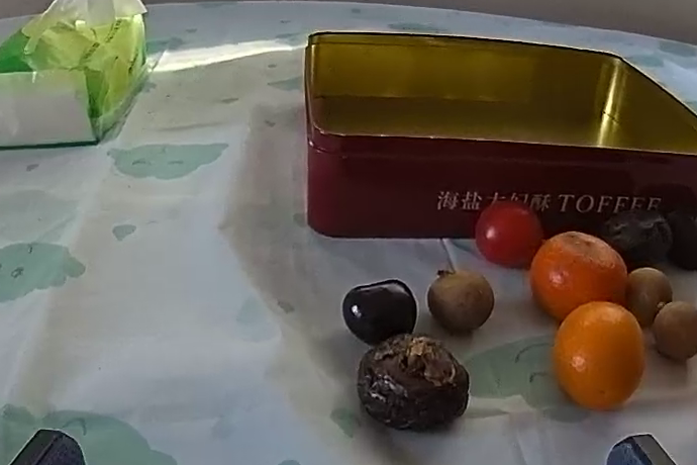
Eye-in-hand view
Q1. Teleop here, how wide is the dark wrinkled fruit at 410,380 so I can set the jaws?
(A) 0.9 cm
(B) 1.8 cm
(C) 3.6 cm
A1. C

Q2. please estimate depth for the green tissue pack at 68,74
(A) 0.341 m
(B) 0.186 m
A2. A

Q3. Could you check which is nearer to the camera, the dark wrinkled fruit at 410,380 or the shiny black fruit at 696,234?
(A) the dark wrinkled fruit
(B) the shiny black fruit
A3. A

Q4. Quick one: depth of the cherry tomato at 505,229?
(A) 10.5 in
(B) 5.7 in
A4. A

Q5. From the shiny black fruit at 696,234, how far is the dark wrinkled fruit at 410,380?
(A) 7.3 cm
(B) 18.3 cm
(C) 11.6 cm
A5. B

